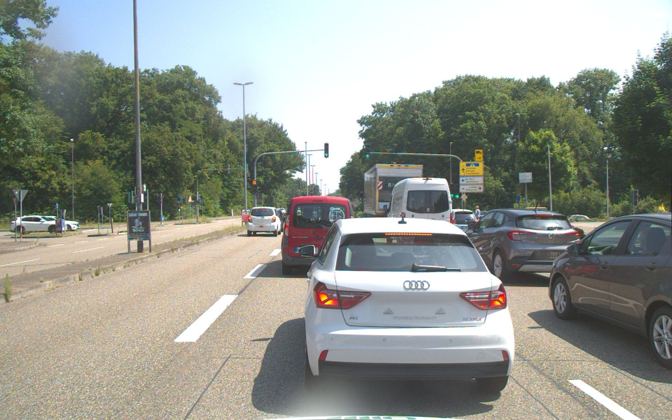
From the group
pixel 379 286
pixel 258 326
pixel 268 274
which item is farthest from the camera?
pixel 268 274

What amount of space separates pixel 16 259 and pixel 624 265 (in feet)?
68.0

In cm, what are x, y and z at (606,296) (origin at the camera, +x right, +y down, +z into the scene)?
(324, 105, 692)

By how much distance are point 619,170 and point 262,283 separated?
19.9 meters

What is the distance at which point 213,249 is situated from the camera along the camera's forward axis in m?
20.7

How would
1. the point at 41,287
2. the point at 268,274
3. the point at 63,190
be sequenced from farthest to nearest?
the point at 63,190
the point at 268,274
the point at 41,287

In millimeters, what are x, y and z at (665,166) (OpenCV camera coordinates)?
(13790, -1616, 24067)

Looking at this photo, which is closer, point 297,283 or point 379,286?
point 379,286

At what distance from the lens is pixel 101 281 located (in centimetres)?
1145

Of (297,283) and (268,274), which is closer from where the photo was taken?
(297,283)

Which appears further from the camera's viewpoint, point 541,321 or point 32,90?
point 32,90

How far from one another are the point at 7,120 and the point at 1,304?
29.0 m

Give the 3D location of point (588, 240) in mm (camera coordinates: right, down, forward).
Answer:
(3431, 448, 7850)

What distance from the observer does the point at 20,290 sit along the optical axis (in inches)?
363

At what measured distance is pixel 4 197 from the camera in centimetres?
7017

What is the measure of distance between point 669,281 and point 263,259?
12.4 metres

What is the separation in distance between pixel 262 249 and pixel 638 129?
16084 mm

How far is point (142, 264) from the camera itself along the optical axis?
590 inches

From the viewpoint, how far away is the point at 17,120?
33136mm

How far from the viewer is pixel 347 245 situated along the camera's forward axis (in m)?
4.63

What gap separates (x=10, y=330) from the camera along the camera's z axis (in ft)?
23.0

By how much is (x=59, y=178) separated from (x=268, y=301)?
76571mm

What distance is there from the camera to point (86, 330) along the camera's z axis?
22.9ft
